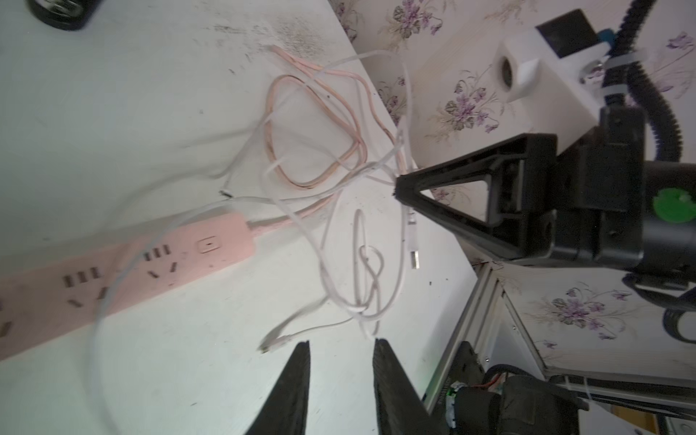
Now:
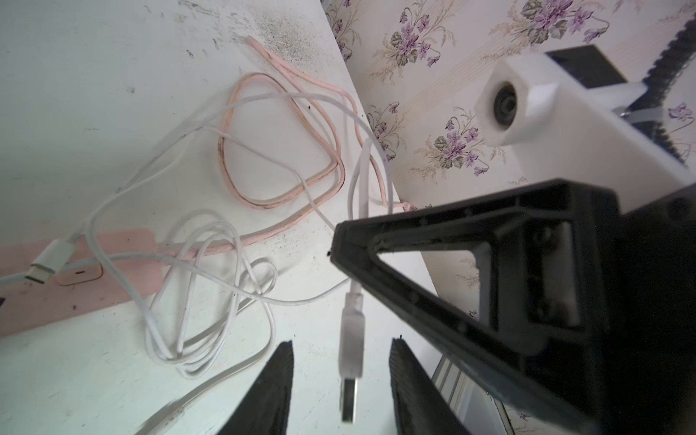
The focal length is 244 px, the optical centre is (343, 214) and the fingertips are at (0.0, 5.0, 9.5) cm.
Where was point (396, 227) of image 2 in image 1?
[429, 175]
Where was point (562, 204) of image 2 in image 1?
[523, 149]
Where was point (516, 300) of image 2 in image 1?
[495, 204]
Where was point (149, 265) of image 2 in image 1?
[245, 238]
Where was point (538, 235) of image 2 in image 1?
[508, 168]
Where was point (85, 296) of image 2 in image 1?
[215, 259]
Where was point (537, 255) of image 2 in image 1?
[510, 179]
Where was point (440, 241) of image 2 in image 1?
[458, 178]
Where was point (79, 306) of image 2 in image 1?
[214, 265]
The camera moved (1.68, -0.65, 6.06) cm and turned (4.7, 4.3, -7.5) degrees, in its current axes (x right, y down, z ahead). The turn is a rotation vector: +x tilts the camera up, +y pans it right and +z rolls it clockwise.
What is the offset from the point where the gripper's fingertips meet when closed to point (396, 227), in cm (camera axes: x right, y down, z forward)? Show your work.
Match in image 1: (429, 175)
Lens distortion: small, but non-square pixels can throw off triangulation
Depth ≈ 9.1 cm
Right of the camera = (x − centre x) × depth ÷ focal length = (396 − 343) × 9.1 ÷ 244 = 2.0 cm
Down from the camera = (y − centre y) × depth ÷ focal length = (227 − 214) × 9.1 ÷ 244 = 0.5 cm
From the fingertips = (right, down, depth) − fingertips = (2.0, 0.5, 9.1) − (0.0, 5.0, 9.5) = (2.0, -4.5, -0.4) cm
Is that point where the fingertips would close? no
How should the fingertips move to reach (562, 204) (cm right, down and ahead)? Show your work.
Match in image 1: (523, 149)
Lens distortion: small
Corrected for the turn = (523, 149) rotated by (-4.7, -4.3, 7.5) degrees = (499, 194)
Shift in x = 499 − 562 = -63 px
Pixels from centre = 499 − 343 = 156 px
Depth = (focal length × move right − pixels from centre × move ahead) ÷ shift = (244 × 1.68 − 156 × 6.06) ÷ (-63) = (409.92 − 945.36) ÷ (-63) = -535.44 ÷ (-63) = 8.5 cm
Right of the camera = (x − centre x) × depth ÷ focal length = (562 − 343) × 8.5 ÷ 244 = 7.6 cm
Down from the camera = (y − centre y) × depth ÷ focal length = (204 − 214) × 8.5 ÷ 244 = -0.3 cm
From the fingertips = (right, down, depth) − fingertips = (7.6, -0.3, 8.5) − (0.0, 5.0, 9.5) = (7.6, -5.3, -1.0) cm
Is that point where the fingertips would close? no
